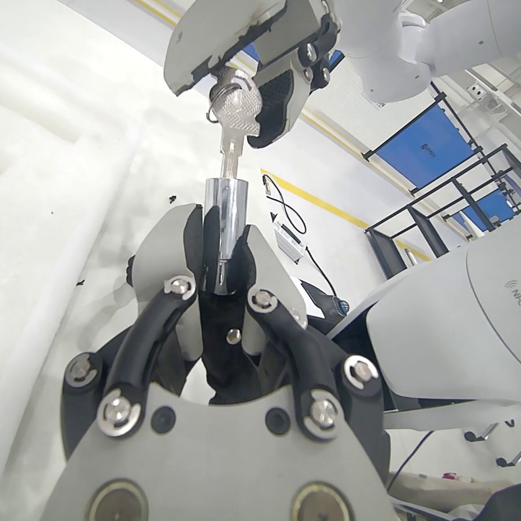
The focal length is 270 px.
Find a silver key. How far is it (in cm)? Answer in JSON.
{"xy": [236, 102], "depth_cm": 11.5}
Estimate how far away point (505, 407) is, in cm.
28.8
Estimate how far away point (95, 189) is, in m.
0.22
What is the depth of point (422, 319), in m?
0.37
